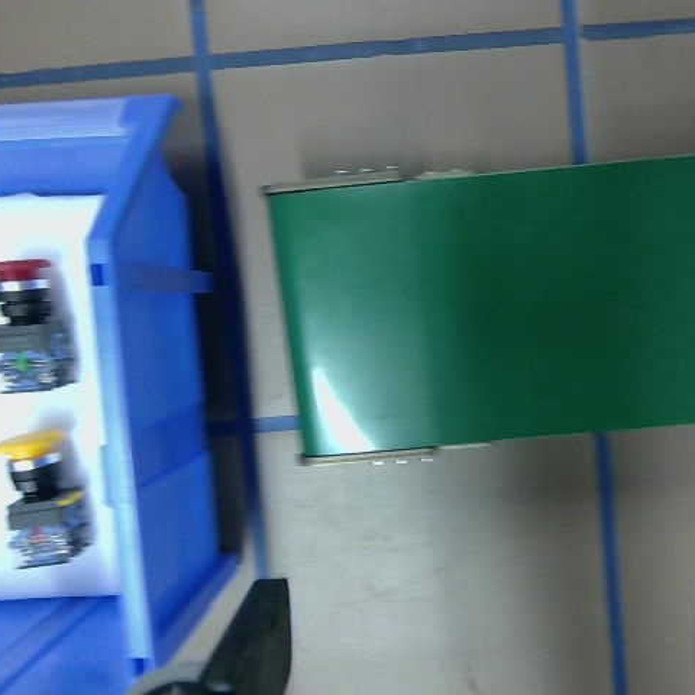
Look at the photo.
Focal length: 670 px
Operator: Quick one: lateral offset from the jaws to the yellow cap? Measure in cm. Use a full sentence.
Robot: Lining my fingers up with the yellow cap takes a sideways move of 26.1 cm left.
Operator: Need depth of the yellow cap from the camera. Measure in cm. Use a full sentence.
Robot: Looking through the camera, the yellow cap is about 39.9 cm away.
